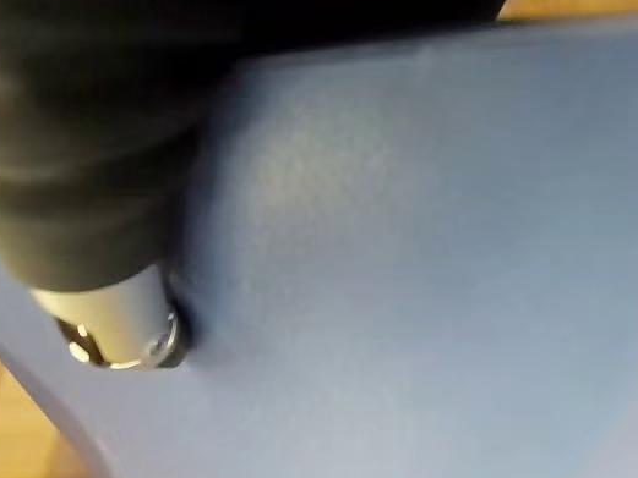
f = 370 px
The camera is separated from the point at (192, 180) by 69 mm.
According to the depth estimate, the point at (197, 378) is 86 mm from the camera.
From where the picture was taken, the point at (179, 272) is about 77 mm away.
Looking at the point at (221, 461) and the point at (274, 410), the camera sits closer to the point at (274, 410).
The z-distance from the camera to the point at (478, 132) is 52 mm.
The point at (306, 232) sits 63 mm from the camera.
